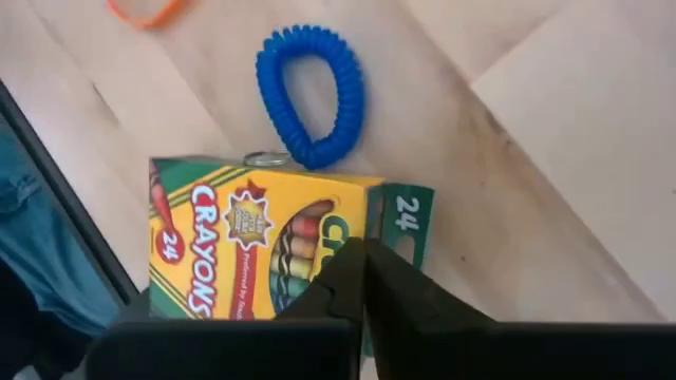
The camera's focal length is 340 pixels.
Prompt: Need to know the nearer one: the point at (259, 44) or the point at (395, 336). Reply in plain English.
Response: The closer one is the point at (395, 336).

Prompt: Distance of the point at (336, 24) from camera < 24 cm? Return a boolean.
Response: true

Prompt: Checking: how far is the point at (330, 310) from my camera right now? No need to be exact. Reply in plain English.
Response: Close to 6 cm.

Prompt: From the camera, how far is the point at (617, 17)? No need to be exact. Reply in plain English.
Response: Somewhere near 11 cm.

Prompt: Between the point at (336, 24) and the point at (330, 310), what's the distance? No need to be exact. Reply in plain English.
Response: Around 12 cm, point to point.

